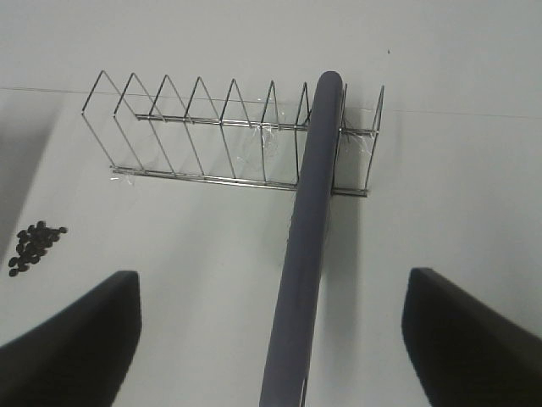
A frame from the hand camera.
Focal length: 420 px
Of the brush @ <313, 187> and pixel <469, 90>, the more distant from the viewpoint is pixel <469, 90>.
Relative to the camera, pixel <186, 129> sits at a depth of 0.515 meters.
The depth at pixel <185, 58> is 0.594 meters.
From the look of it, pixel <69, 90> is 0.578 meters from the camera.
